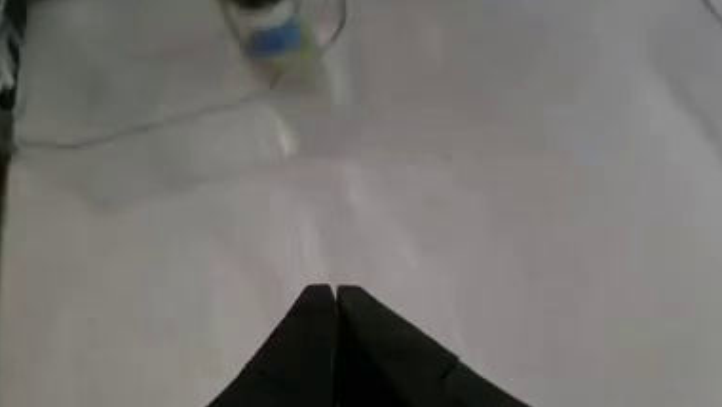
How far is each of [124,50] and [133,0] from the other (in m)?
0.064

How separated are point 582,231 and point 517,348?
0.273 ft

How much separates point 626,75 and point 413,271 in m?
0.195

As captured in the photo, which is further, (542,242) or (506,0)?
(506,0)

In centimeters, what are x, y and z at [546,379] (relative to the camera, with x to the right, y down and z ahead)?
(10.0, 9.7, 35.3)

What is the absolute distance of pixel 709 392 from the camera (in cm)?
33.7

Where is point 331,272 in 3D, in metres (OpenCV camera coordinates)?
(-0.021, 0.046, 0.405)

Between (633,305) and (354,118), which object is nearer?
(633,305)

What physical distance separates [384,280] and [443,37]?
20.0cm

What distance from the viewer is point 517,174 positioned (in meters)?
0.414

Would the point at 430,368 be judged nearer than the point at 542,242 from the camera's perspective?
Yes

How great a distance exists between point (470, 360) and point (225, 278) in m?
0.170

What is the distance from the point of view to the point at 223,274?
42.0cm

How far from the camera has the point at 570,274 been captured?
37.7 cm

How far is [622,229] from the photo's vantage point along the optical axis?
0.385 metres

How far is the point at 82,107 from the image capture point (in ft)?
1.721

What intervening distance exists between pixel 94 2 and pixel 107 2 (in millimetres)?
17

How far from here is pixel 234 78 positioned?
1.652 ft

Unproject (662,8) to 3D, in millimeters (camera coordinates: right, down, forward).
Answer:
(206, -135, 453)

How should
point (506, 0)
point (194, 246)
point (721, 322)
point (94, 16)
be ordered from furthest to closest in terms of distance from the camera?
point (94, 16) > point (506, 0) > point (194, 246) > point (721, 322)

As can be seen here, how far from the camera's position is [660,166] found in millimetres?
399

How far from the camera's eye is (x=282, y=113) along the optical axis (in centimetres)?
47.7

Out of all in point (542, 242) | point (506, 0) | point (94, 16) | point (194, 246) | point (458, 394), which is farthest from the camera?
point (94, 16)
